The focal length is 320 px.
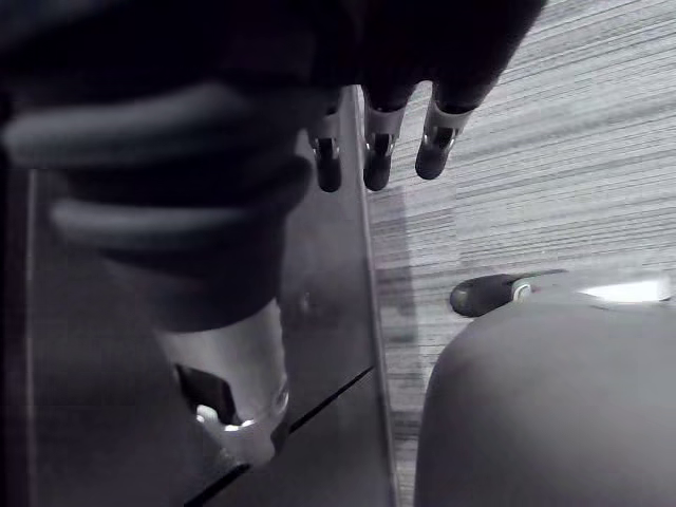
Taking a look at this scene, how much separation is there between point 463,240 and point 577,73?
1.091 ft

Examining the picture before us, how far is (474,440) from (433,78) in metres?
0.13

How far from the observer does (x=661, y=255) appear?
0.47 m

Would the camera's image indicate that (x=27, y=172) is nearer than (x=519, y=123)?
Yes

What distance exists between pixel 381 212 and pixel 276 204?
2.023ft

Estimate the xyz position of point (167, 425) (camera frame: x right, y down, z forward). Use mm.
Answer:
(-56, 56, 110)

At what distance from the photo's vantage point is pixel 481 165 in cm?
58.0

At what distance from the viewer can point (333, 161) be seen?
0.490 feet

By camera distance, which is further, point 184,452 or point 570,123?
point 570,123

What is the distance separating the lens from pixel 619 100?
19.78 inches

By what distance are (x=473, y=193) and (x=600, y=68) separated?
27.8cm

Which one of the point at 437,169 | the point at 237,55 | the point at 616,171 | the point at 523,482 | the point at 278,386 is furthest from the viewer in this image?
the point at 616,171

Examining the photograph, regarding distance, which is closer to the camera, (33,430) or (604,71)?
(33,430)

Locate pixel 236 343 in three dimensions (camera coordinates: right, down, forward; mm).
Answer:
(-16, 13, 53)

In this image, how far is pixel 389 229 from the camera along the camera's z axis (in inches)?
25.17

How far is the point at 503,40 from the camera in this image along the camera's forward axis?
70 mm

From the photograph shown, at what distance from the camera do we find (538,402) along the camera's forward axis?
12.2cm

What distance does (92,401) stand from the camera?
93mm

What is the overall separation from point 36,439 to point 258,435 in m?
0.06

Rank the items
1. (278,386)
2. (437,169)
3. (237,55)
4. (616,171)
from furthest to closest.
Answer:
(616,171) > (437,169) > (278,386) > (237,55)

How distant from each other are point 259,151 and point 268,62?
0.01 m

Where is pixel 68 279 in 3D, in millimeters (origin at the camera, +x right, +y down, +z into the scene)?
(-74, 4, 90)

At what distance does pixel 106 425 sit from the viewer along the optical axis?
0.10 m
